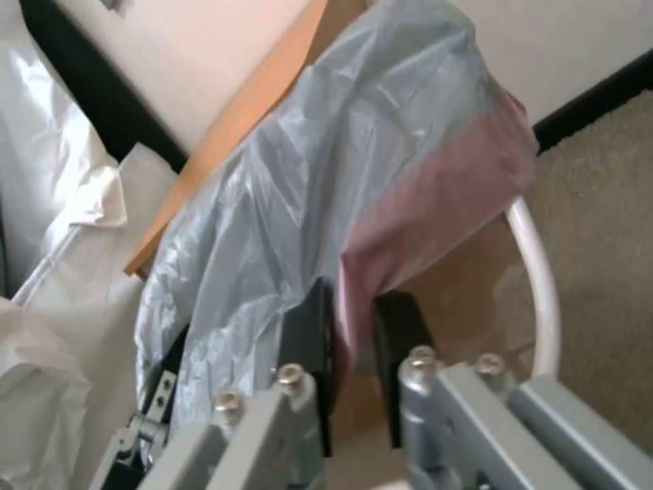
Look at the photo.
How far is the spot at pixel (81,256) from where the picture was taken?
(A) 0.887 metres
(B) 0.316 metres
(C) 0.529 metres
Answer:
(C)
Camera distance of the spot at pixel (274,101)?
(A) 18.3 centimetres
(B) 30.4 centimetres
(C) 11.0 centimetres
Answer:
(B)
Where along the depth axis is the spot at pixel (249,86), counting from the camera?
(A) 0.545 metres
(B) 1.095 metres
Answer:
(A)
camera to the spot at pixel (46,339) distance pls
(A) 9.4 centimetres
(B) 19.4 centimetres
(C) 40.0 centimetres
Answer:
(C)
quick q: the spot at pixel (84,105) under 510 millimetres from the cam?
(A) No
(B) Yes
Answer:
(A)
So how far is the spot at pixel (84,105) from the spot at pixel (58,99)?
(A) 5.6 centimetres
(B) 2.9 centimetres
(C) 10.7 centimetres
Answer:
(A)
